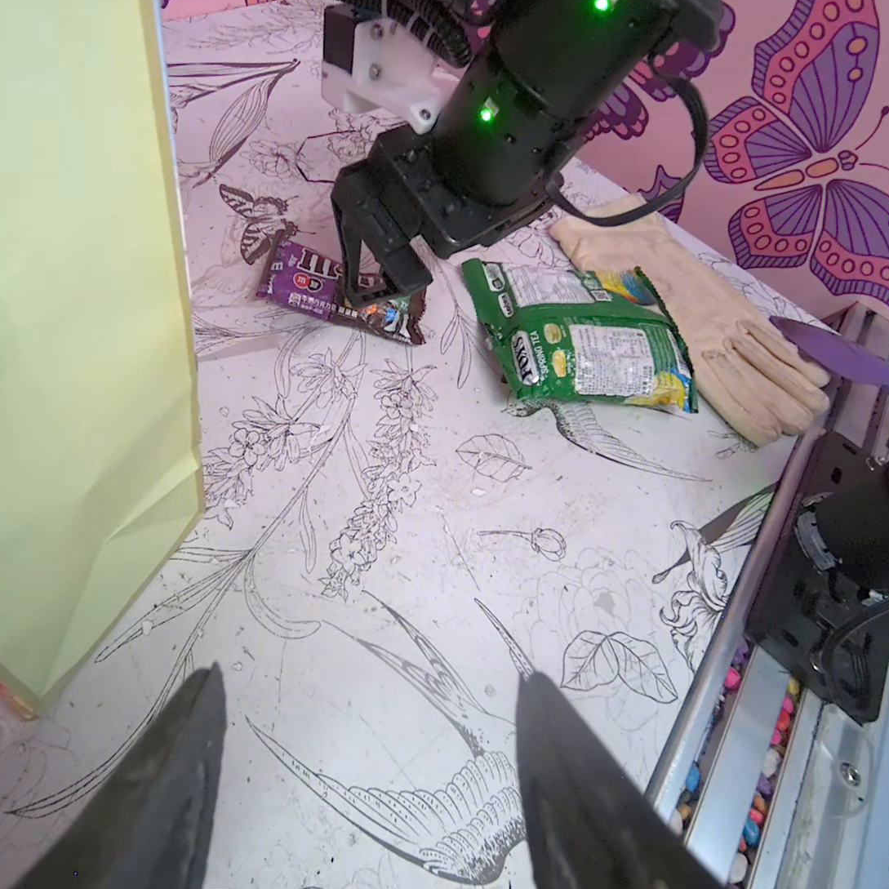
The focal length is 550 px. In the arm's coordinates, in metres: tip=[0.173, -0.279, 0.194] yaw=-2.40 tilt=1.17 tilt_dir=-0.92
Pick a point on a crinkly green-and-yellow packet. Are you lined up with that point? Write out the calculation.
Crinkly green-and-yellow packet: pixel (580, 344)
Spot straight below the gripper: (284, 804)
Error right in the picture ≈ 0.178 m
Error up in the picture ≈ 0.246 m
Picture right, in the arm's axes = (cos(yaw), sin(yaw)) = (cos(-2.40), sin(-2.40)) = (-0.737, -0.675)
Picture up, in the arm's axes = (-sin(yaw), cos(yaw)) = (0.675, -0.737)
Move = error right × picture right + error up × picture up = 0.178 × (-0.737, -0.675) + 0.246 × (0.675, -0.737) = (0.035, -0.301) m
Target = tip + move = (0.173, -0.279) + (0.035, -0.301) = (0.208, -0.580) m
Length of the move = √(0.035² + (-0.301)²) = 0.303 m
Lined up (within 0.02 m)? 0.303 ≥ 0.02, so no
